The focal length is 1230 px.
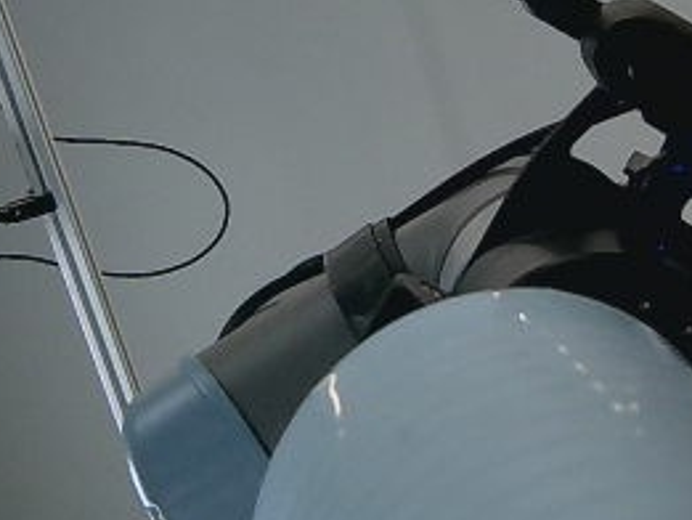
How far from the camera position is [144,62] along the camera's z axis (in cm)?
249.1

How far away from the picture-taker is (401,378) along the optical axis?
18.2 centimetres

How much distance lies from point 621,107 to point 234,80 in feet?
7.176

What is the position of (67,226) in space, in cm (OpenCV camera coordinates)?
(-30.5, -3.9, 140.1)

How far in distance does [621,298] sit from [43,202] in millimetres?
1162

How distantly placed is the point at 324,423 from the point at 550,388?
36 millimetres

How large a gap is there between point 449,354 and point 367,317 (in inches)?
9.27

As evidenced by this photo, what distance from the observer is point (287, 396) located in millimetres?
427

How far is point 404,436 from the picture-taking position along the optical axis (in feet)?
0.548

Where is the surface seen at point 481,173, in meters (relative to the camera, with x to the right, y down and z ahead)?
(0.048, -0.030, 0.436)

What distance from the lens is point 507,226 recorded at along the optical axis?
0.350 m

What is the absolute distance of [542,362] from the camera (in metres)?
0.176

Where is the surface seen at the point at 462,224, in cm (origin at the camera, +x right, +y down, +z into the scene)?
(3.8, -1.2, 40.2)

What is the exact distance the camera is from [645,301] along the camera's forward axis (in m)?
0.297

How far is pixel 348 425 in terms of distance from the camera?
17.7 cm

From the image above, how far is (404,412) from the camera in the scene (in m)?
0.172
